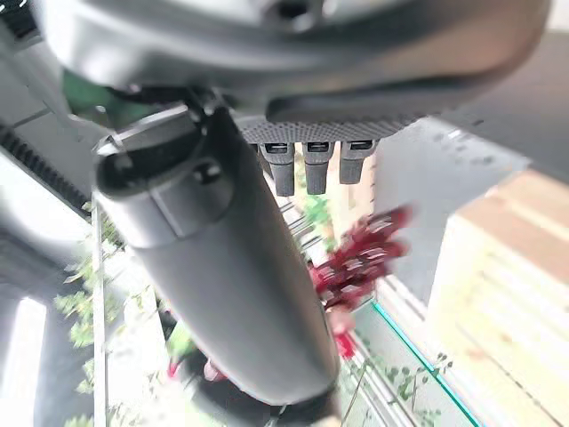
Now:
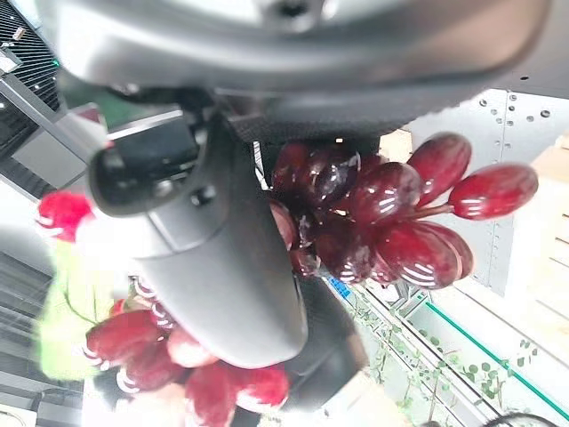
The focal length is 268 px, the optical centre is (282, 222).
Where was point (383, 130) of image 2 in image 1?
on the gripper
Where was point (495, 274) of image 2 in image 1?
[427, 291]
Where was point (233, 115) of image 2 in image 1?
on the gripper
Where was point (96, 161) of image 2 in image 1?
on the gripper
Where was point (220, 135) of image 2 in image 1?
on the gripper
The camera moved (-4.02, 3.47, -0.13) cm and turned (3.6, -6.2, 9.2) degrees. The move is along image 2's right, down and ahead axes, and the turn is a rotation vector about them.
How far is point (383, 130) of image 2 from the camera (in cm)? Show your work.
Same point in image 1: it moves with the camera, so can't triangulate
Depth by eye ~ 8.2 cm
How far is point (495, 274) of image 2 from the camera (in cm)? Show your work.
Same point in image 1: (427, 291)
Lens distortion: small
With the camera's turn undone = (427, 291) rotated by (-3.6, 6.2, -9.2) degrees = (481, 286)
Parallax in x = 481 - 495 = -14 px
Pixels from centre = 481 - 282 = 199 px
Depth = (focal length * move right - pixels from centre * move ahead) / parallax = (268 * (-4.02) - 199 * (-0.13)) / (-14) = (-1077.36 - (-25.87)) / (-14) = -1051.49 / (-14) = 75.1 cm
